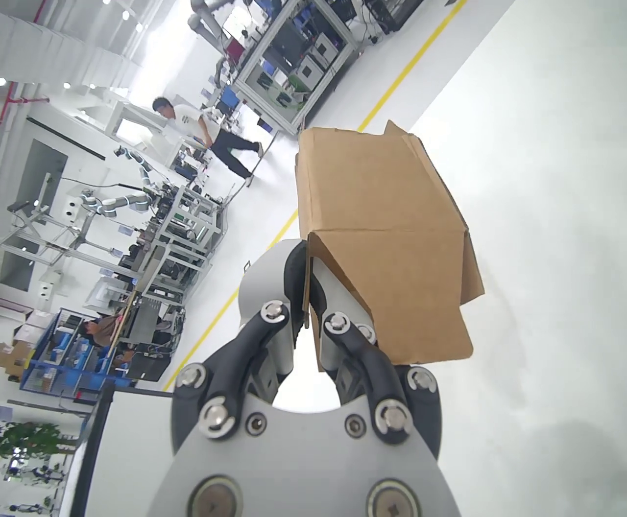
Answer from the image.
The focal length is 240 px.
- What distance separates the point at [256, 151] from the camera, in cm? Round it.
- 376 cm.
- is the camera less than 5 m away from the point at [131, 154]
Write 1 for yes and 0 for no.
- 1
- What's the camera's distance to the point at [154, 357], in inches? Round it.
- 121 in.
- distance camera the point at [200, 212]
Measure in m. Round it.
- 3.81 m.
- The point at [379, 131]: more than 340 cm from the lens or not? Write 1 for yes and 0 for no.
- 0
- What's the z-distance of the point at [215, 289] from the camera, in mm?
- 2961 mm.
